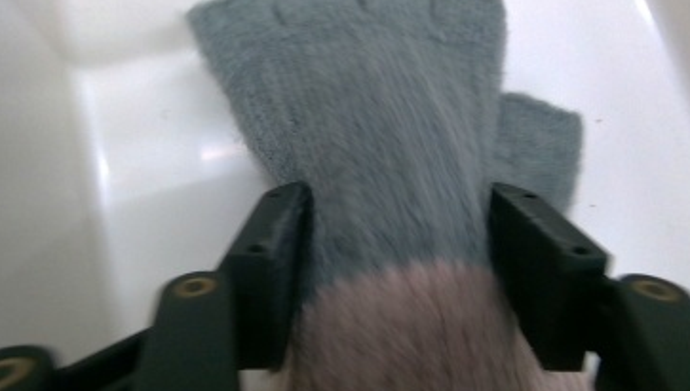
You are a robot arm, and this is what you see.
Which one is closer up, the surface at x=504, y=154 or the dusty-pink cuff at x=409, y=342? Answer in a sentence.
Weighing the surface at x=504, y=154 against the dusty-pink cuff at x=409, y=342 for camera distance, the nearer is the dusty-pink cuff at x=409, y=342.
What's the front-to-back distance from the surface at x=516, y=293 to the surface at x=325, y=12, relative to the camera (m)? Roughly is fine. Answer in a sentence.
Subtracting the depth of the surface at x=516, y=293 from that of the surface at x=325, y=12 gives 0.03 m.
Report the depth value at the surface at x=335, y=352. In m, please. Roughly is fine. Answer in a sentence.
The distance between the lens and the surface at x=335, y=352 is 0.08 m.
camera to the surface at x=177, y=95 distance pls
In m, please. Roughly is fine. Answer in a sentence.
The surface at x=177, y=95 has a depth from the camera of 0.14 m.
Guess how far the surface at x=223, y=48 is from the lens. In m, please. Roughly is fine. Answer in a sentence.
From the lens, the surface at x=223, y=48 is about 0.11 m away.
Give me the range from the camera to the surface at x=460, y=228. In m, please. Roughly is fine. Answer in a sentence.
Judging by eye, the surface at x=460, y=228 is 0.09 m from the camera.
